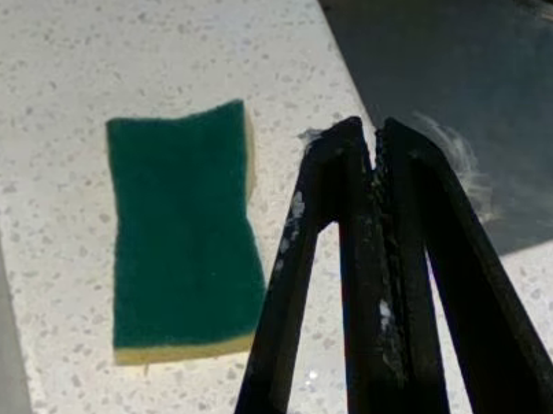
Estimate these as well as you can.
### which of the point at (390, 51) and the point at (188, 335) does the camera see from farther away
point at (390, 51)

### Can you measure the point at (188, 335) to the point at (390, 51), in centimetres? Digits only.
39

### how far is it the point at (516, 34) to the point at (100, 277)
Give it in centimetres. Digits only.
44

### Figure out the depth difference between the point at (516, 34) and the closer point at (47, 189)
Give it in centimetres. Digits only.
31

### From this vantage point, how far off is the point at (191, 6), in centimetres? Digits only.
40

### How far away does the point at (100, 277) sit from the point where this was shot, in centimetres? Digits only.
34

